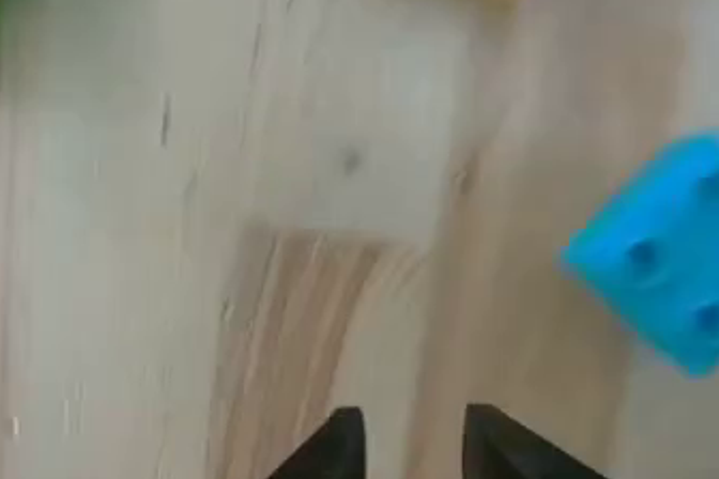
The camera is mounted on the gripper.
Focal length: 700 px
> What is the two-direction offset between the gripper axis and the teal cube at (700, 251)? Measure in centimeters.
right by 5.1 and up by 2.4
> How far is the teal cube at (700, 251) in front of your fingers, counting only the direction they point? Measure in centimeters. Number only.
2.1
